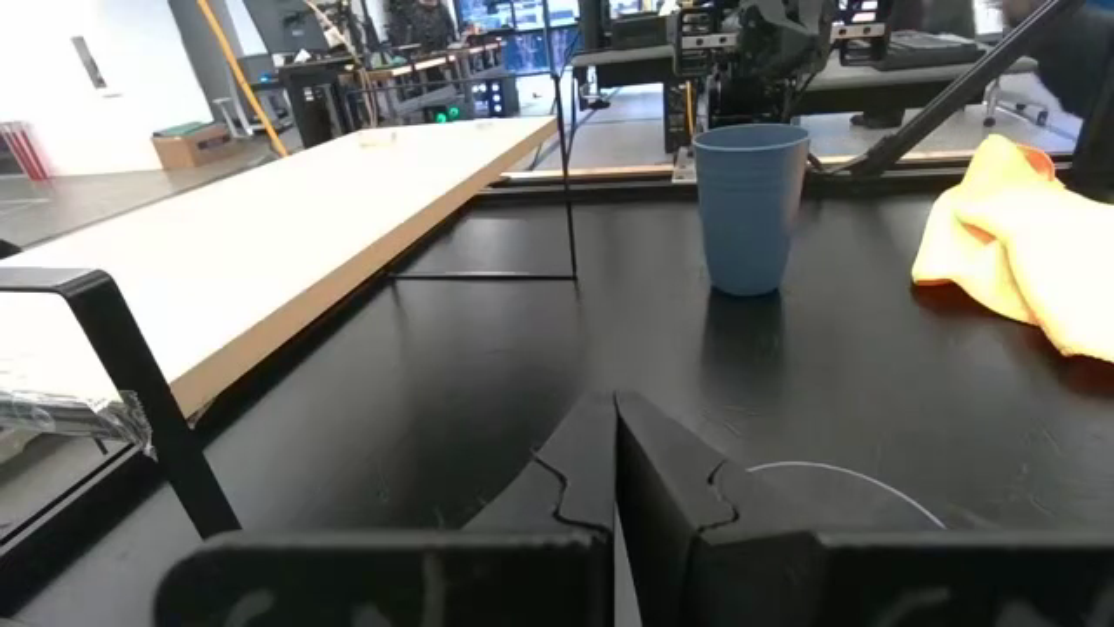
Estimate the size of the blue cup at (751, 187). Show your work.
Actual size ~ 13.9 cm
Opposite edges: (751, 124), (751, 295)
Size in pixels = 295 - 124 = 171 px
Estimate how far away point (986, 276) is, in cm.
41.3
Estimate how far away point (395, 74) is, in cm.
494.8
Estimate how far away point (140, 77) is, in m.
5.354
